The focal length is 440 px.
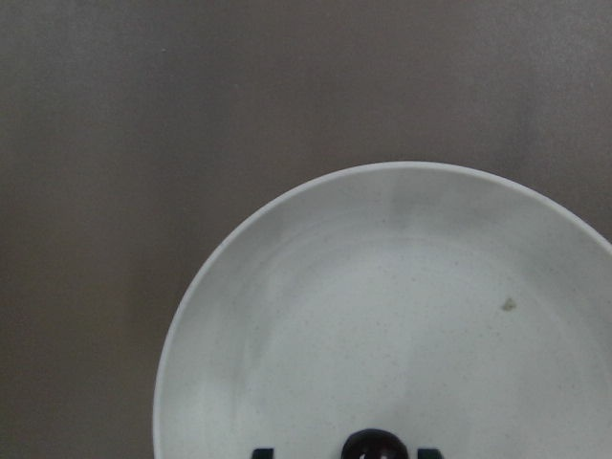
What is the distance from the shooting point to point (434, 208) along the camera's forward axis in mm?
198

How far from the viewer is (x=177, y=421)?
0.202m

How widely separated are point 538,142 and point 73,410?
0.277 metres

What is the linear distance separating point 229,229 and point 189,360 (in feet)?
0.229

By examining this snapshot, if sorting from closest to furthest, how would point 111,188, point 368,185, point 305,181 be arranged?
1. point 368,185
2. point 305,181
3. point 111,188

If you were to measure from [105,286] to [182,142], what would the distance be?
91mm

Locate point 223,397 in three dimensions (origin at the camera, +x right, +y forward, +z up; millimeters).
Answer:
(-40, 212, -81)

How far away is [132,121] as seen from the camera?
0.258 m

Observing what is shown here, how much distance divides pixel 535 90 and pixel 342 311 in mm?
144

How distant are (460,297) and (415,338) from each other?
28 millimetres

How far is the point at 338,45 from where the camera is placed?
241mm

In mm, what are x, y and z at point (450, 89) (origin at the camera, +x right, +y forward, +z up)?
(73, 226, 71)

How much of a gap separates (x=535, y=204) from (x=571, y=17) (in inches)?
4.28

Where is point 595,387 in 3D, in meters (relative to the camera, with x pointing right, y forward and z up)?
(0.122, 0.186, -0.068)

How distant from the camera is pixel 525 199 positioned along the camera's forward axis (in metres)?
0.185

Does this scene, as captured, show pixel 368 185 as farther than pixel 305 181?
No

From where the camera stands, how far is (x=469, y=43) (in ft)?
0.747

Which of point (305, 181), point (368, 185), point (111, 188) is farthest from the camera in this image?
point (111, 188)

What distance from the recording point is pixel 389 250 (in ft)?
0.687

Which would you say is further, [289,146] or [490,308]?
[289,146]

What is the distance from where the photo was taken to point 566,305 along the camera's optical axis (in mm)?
189

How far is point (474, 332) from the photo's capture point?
0.202 m
